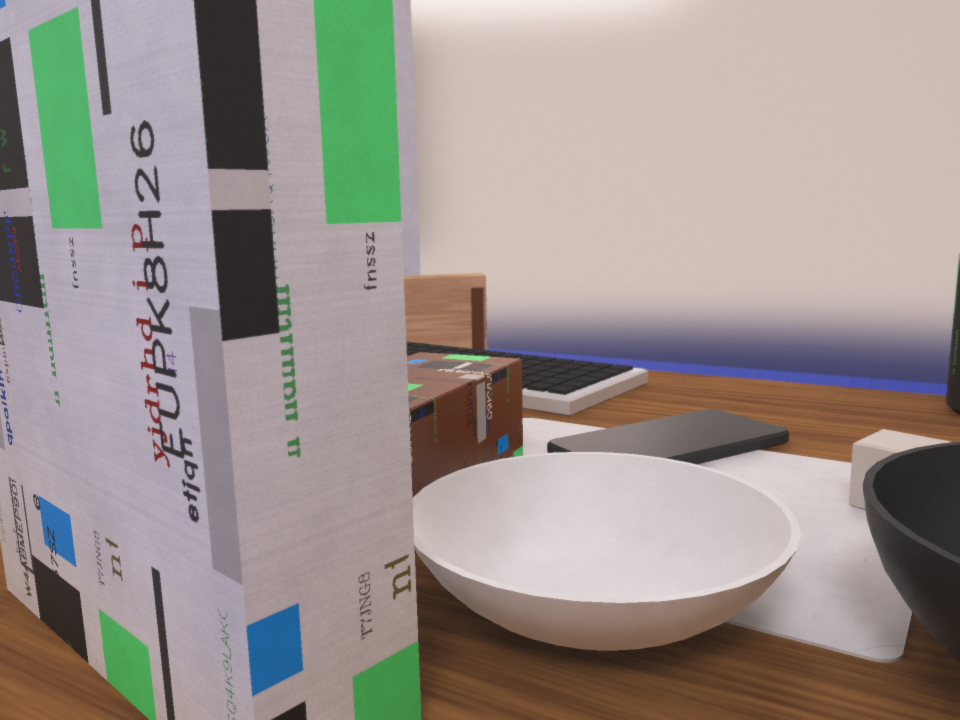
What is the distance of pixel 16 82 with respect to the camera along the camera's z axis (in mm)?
234

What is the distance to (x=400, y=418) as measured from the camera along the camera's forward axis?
216 mm

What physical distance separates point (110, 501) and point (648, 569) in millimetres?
203

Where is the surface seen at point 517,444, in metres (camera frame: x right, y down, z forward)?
(0.022, 0.049, 0.461)

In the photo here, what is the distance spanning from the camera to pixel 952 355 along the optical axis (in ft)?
1.832

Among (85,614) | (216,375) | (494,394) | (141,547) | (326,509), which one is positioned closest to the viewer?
(216,375)

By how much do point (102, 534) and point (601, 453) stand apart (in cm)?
21.2

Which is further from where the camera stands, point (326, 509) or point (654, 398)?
point (654, 398)

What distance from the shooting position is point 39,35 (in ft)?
0.712

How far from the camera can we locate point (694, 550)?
32.2 centimetres

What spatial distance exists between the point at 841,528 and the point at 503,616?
0.200 meters

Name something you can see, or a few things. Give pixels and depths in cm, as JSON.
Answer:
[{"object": "phone", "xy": [680, 437], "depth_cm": 48.8}]

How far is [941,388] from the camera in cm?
418.9

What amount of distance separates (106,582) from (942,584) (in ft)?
0.800

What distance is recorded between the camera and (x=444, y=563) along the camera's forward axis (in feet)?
0.834

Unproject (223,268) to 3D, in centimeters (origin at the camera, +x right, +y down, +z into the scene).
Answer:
(-5.6, -2.0, 17.2)

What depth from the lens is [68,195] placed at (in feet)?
0.722

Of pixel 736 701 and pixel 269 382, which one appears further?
pixel 736 701
